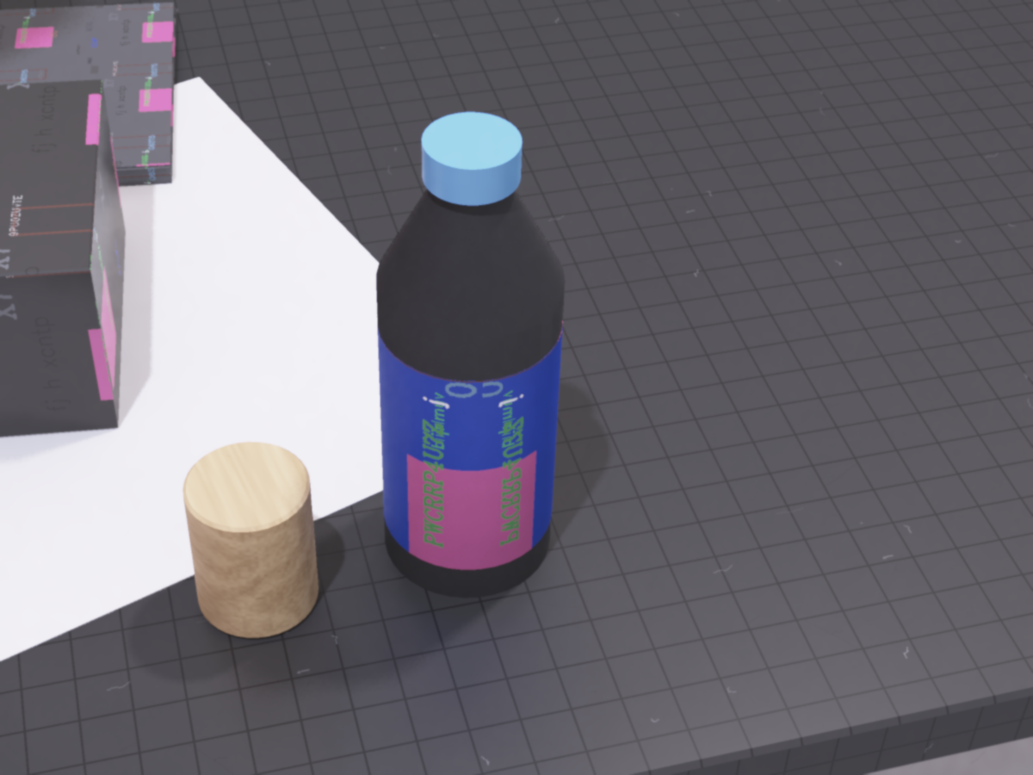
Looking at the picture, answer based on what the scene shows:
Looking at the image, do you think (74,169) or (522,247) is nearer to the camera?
(522,247)

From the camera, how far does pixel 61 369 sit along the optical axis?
0.652 m

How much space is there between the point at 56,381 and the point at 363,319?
0.439ft

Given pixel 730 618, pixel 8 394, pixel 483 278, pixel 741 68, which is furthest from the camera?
pixel 741 68

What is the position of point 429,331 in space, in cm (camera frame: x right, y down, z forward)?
(-2.7, -1.7, 53.9)

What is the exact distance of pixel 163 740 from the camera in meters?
0.570

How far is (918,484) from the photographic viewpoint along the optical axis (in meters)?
0.667

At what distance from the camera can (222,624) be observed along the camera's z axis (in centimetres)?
60.0

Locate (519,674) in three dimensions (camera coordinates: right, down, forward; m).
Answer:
(0.001, 0.098, 0.594)

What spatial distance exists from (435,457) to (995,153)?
38.6 cm

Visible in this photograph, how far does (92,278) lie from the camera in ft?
2.058

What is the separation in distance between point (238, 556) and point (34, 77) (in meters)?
0.364

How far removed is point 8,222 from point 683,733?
1.001 ft

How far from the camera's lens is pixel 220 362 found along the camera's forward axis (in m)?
0.706

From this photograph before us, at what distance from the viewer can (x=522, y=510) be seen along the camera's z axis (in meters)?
0.598

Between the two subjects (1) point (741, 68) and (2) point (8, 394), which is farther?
(1) point (741, 68)

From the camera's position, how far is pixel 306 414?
68.5 cm
